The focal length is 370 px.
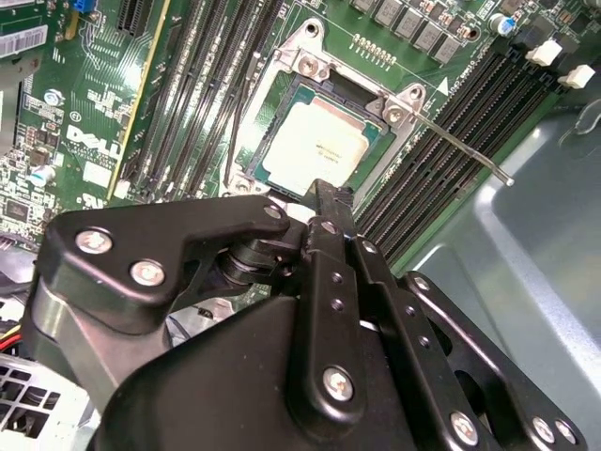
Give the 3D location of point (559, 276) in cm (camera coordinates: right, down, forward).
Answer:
(10.5, 2.1, 14.8)

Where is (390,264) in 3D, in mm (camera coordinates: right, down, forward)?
(57, 25, 232)

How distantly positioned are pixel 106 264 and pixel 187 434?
33mm

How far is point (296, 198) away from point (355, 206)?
0.03 m

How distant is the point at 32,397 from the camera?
0.23 meters

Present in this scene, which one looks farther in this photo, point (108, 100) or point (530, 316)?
point (108, 100)

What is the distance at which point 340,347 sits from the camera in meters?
0.07

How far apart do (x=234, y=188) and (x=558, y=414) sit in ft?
0.52

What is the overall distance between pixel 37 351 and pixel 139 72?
133mm

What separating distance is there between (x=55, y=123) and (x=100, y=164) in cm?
2.7

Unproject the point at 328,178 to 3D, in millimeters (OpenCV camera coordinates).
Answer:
(15, -23, 190)

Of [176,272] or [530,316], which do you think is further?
[530,316]

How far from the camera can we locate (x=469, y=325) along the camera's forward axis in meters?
0.11

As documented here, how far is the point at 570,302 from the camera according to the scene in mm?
140

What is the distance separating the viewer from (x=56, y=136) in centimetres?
18.4

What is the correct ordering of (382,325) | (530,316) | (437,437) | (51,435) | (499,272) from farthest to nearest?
(51,435) → (499,272) → (530,316) → (382,325) → (437,437)

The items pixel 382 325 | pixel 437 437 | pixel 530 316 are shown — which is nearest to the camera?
pixel 437 437

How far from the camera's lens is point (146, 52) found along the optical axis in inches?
6.40

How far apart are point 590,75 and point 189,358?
0.606ft

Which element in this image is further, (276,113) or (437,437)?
(276,113)

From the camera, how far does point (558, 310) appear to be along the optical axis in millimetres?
142

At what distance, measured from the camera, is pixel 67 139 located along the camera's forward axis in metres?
0.19

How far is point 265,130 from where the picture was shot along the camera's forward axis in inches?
7.17
